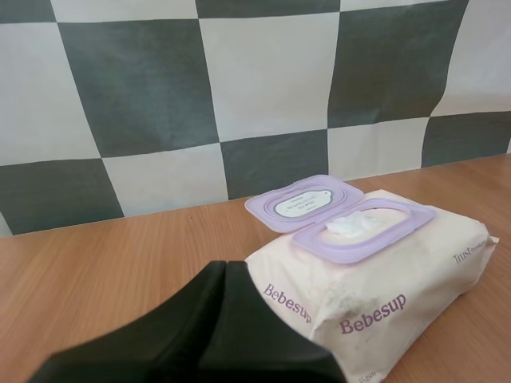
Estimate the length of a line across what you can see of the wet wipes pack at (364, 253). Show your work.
Real span ~ 17.6 cm
Opposite edges: (292, 184), (433, 320)
Apparent span = sqrt((433 - 292)**2 + (320 - 184)**2) = 196 px
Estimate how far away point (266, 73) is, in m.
0.385
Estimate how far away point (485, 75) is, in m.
0.420
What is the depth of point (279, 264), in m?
0.239
